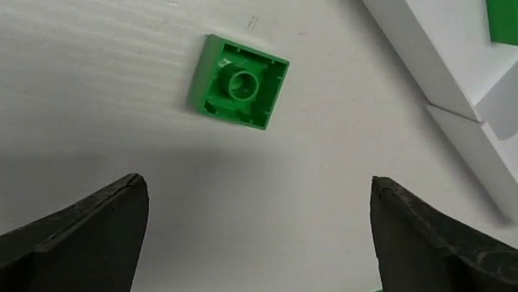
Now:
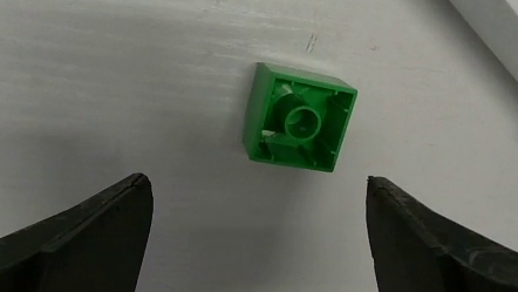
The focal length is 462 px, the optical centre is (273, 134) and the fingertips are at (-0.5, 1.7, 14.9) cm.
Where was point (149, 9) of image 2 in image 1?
out of view
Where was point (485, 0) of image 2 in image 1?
[391, 1]
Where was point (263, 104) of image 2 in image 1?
[210, 69]
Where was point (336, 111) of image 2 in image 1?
[271, 80]
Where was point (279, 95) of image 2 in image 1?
[225, 62]
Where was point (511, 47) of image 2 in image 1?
[408, 42]
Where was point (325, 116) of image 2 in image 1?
[261, 83]
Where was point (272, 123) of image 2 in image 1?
[216, 86]
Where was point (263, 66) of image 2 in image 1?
[212, 36]
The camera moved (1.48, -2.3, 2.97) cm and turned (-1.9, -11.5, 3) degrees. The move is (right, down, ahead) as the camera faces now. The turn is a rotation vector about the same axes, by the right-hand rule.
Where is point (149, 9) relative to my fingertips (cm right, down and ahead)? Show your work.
In image 1: out of view, so can't triangulate
Depth by eye ≈ 15.6 cm
Right of the camera = (x − centre x) × depth / focal length = (149 − 273) × 15.6 / 462 = -4.2 cm
Down from the camera = (y − centre y) × depth / focal length = (9 − 134) × 15.6 / 462 = -4.2 cm
Offset = (right, down, depth) − fingertips = (-4.2, -4.2, 15.6) − (-0.5, 1.7, 14.9) = (-3.7, -5.9, 0.7) cm
Is that point where the fingertips would close? no
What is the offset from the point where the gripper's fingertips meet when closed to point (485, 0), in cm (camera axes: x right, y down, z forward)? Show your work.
In image 1: (391, 1)
Lens distortion: small
With the camera's turn undone = (391, 1) rotated by (1.9, 11.5, -3) degrees = (490, -36)
Parallax in y = -36 − 0 = -36 px
Pixels from centre = -36 − 134 = -170 px
Depth = (focal length × move down − pixels from centre × move ahead) / parallax = (462 × (-2.3) − (-170) × 2.97) / (-36) = (-1062.6 − (-504.9)) / (-36) = -557.7 / (-36) = 15.5 cm
Right of the camera = (x − centre x) × depth / focal length = (485 − 273) × 15.5 / 462 = 7.1 cm
Down from the camera = (y − centre y) × depth / focal length = (0 − 134) × 15.5 / 462 = -4.5 cm
Offset = (right, down, depth) − fingertips = (7.1, -4.5, 15.5) − (-0.5, 1.7, 14.9) = (7.6, -6.2, 0.6) cm
Is that point where the fingertips would close? no
